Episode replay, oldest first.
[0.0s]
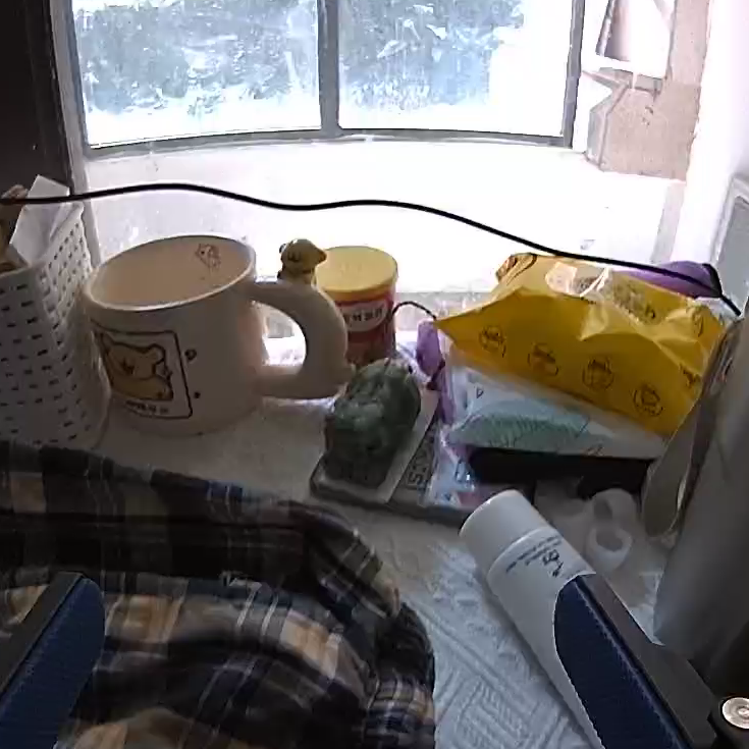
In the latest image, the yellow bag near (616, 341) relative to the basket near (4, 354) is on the right.
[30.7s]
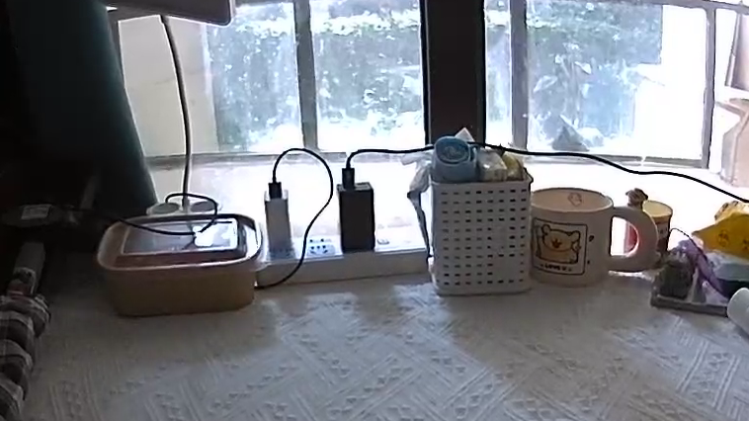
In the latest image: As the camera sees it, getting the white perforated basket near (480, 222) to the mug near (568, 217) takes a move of 3.7 inches right, 0.2 inches up and 0.0 inches forward.
